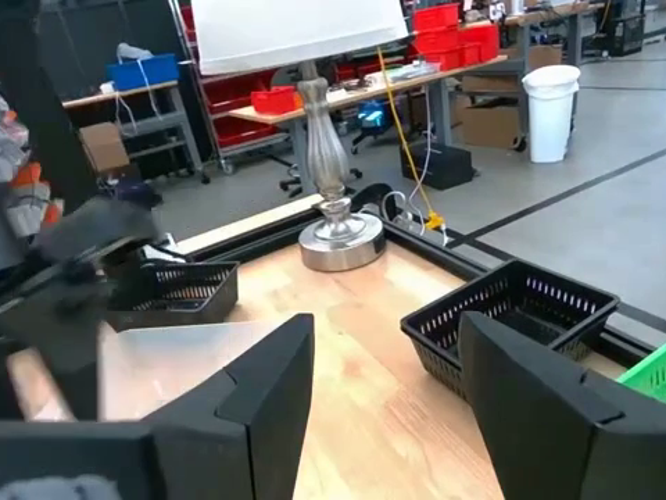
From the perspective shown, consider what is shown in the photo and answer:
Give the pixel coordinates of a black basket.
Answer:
(508, 318)

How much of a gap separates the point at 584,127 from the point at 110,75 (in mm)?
3812

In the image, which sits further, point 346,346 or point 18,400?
point 346,346

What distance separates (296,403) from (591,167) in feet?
10.643

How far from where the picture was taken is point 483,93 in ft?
11.144

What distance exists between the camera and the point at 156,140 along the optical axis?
406.9cm

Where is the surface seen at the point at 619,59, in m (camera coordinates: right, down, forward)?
(3.191, -2.123, 4.920)

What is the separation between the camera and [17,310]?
20.8 centimetres

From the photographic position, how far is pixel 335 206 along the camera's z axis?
631 mm

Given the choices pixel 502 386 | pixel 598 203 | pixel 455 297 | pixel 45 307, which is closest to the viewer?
pixel 502 386

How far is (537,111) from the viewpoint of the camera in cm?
286.5

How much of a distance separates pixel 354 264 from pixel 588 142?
3318 mm

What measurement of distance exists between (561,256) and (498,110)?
1.743 m

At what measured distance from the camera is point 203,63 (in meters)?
0.491

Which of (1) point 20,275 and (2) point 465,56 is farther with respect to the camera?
(2) point 465,56

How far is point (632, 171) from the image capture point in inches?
103.89

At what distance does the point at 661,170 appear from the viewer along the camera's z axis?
2.584 meters

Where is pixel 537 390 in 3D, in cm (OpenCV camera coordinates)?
(3.2, 2.2, 7.0)
